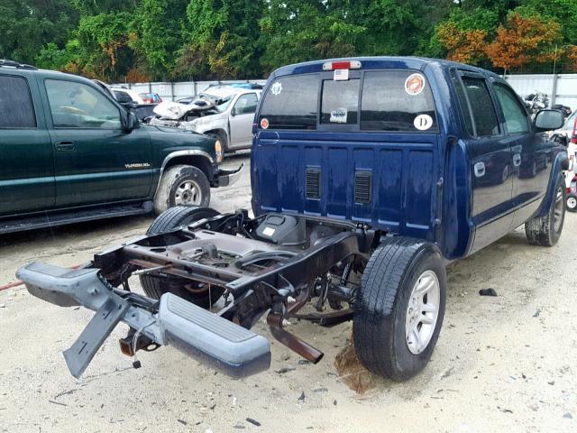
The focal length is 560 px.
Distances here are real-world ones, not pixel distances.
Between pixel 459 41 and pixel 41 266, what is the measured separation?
85.5 feet

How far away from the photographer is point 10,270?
568 cm

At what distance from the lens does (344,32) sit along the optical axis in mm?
28812

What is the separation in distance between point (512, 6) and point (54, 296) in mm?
29677

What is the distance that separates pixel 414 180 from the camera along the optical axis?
3908 millimetres

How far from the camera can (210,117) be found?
12.8 metres

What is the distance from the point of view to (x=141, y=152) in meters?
7.02

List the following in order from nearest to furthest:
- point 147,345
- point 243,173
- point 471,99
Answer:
point 147,345 → point 471,99 → point 243,173

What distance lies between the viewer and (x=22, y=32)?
41719 millimetres

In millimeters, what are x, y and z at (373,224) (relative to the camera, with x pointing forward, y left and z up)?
(4125, -633, -57)

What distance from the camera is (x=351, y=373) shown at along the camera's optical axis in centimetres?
354

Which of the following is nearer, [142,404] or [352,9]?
[142,404]

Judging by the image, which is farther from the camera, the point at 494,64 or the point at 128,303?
the point at 494,64

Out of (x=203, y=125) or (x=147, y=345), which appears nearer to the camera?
(x=147, y=345)

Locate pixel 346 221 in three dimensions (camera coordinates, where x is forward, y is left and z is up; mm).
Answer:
(4094, -429, -37)

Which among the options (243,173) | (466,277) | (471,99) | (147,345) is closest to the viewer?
(147,345)

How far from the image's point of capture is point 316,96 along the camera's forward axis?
4363 millimetres

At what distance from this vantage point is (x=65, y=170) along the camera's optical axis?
6254 mm

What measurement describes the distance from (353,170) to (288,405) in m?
1.80

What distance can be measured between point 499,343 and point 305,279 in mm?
1608

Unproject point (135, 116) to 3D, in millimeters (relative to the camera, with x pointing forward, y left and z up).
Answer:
(6934, 1908, 1244)

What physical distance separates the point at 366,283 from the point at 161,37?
3737cm

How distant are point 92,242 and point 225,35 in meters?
29.1
